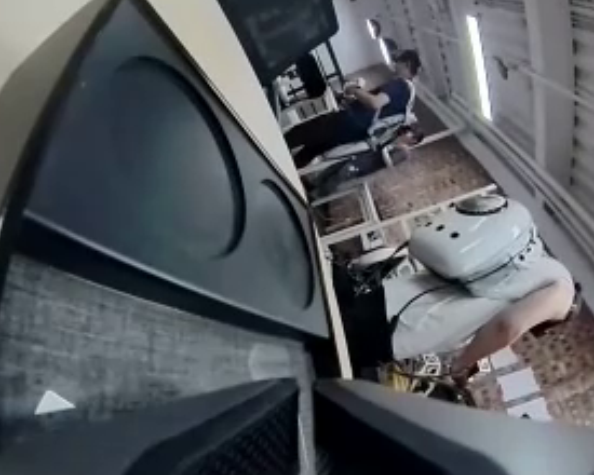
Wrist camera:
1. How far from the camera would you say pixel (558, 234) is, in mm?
2775
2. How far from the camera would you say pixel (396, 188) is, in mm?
4158
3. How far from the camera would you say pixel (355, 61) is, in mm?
4440
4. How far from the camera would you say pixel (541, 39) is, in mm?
1980
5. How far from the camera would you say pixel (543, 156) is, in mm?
2711
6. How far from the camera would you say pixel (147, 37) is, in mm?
99
